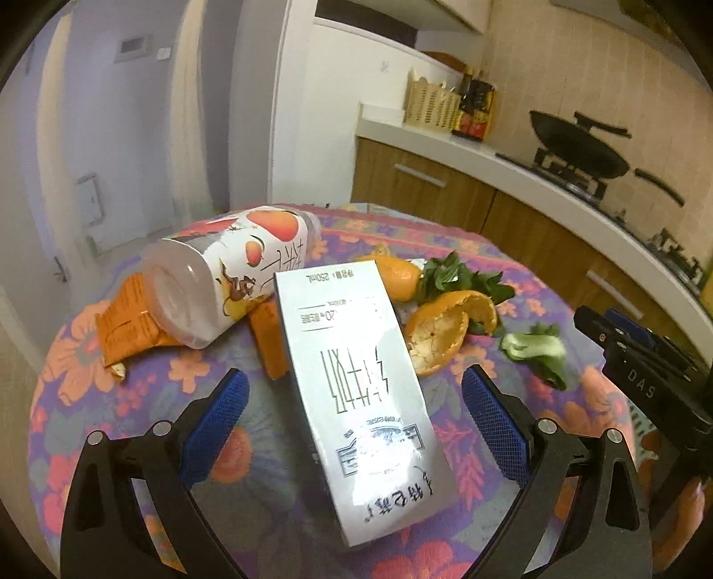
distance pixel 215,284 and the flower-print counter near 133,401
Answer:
~0.11 m
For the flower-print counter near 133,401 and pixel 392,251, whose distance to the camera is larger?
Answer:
pixel 392,251
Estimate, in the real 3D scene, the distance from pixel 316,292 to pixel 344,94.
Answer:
~0.63 m
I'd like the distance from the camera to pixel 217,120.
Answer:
~0.64 m
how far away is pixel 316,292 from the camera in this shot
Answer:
~0.13 m
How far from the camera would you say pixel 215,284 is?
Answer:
~0.13 m
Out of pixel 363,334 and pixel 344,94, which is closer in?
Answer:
pixel 363,334
